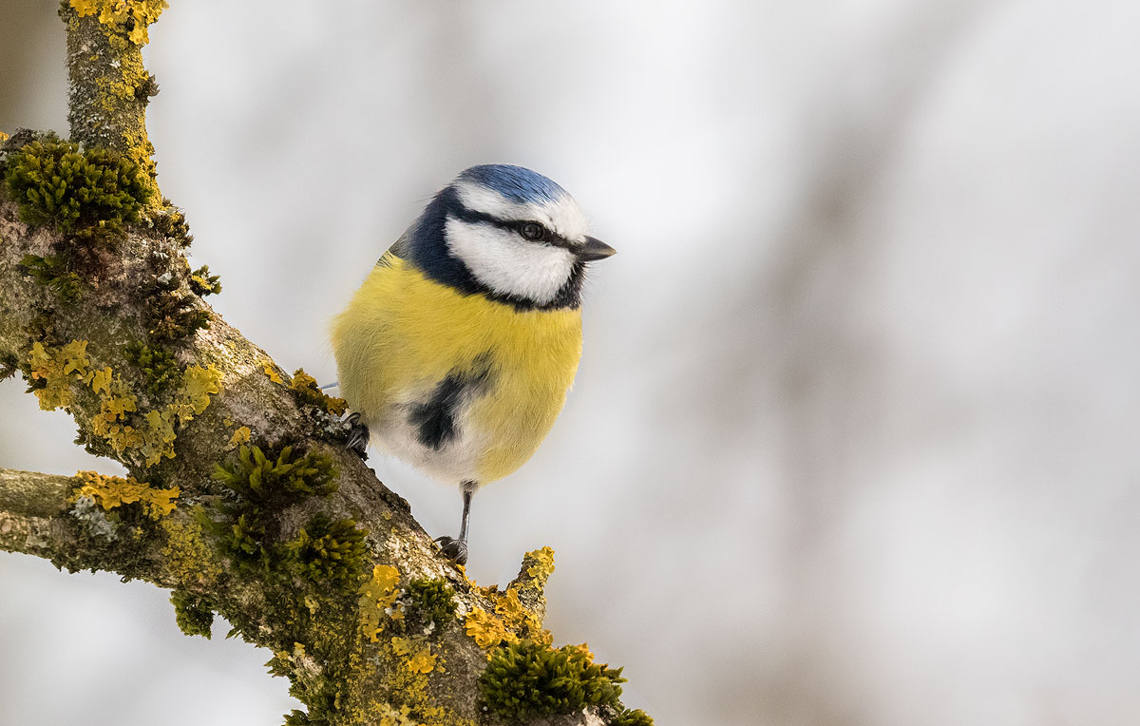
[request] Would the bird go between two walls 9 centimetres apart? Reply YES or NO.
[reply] YES.
